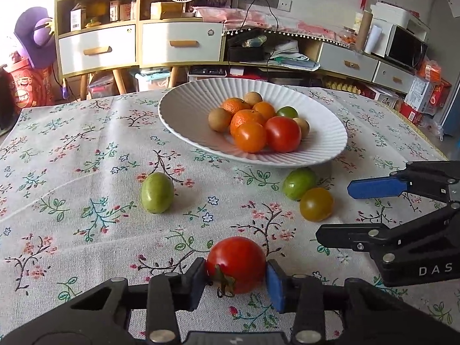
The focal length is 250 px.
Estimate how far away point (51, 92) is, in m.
0.91
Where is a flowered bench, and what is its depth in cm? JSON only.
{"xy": [77, 186], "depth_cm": 19.7}
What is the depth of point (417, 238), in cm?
11.4
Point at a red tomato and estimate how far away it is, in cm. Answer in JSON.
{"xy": [236, 264], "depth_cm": 13.3}
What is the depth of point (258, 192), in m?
0.22
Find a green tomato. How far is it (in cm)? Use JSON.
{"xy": [157, 193], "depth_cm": 18.1}
